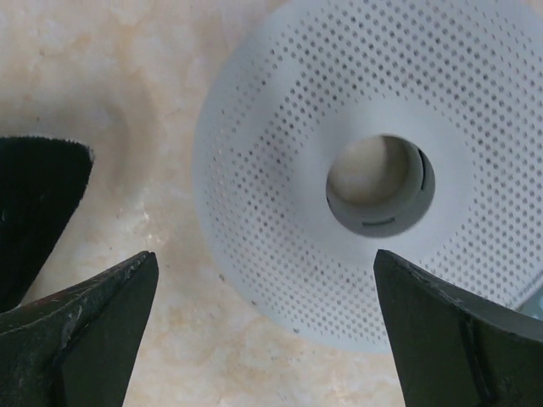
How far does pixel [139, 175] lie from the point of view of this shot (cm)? around 27.4 cm
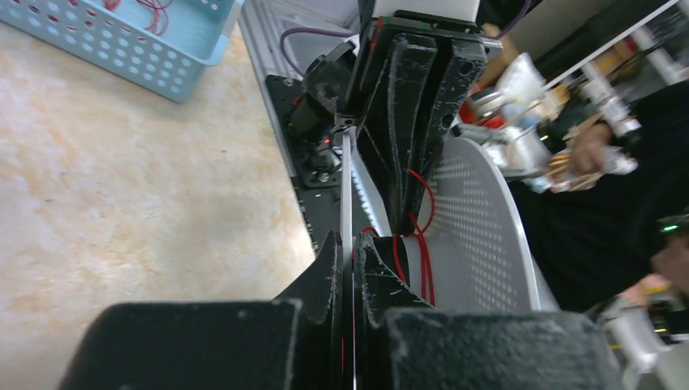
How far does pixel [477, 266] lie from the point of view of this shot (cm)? around 16.1 cm
